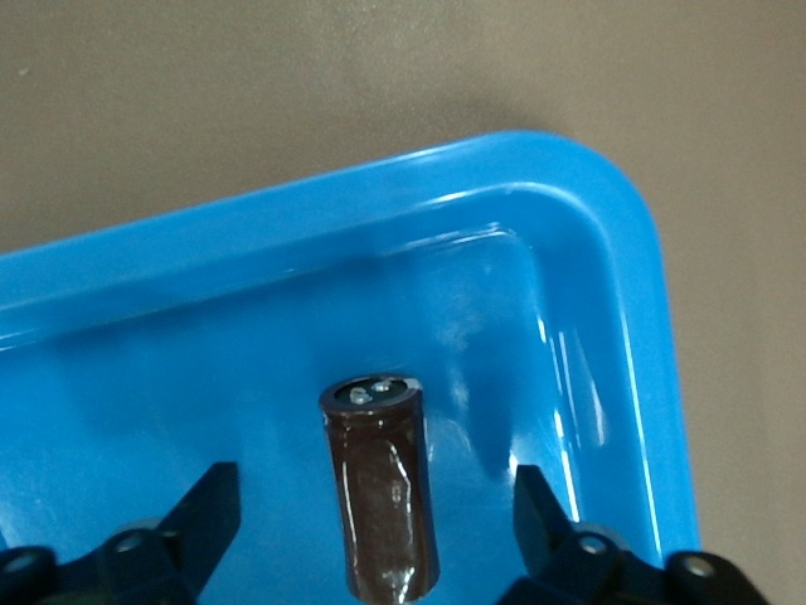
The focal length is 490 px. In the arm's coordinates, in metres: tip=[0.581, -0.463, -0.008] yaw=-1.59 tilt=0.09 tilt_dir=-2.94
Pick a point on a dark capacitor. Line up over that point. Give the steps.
Dark capacitor: pixel (379, 488)
Where the gripper would land: (376, 492)
Gap right in the image ≈ 0.003 m
Gap up in the image ≈ 0.019 m
Image right, in the arm's axes = (cos(yaw), sin(yaw)) = (cos(-1.59), sin(-1.59)) = (-0.019, -1.000)
Image up, in the arm's axes = (-sin(yaw), cos(yaw)) = (1.000, -0.019)
Move = gap right × image right + gap up × image up = 0.003 × (-0.019, -1.000) + 0.019 × (1.000, -0.019) = (0.019, -0.003) m
Target = tip + move = (0.581, -0.463) + (0.019, -0.003) = (0.600, -0.466) m
Distance to move = √(0.019² + (-0.003)²) = 0.019 m
Lined up before moving (within 0.02 m)? 0.019 < 0.02, so yes
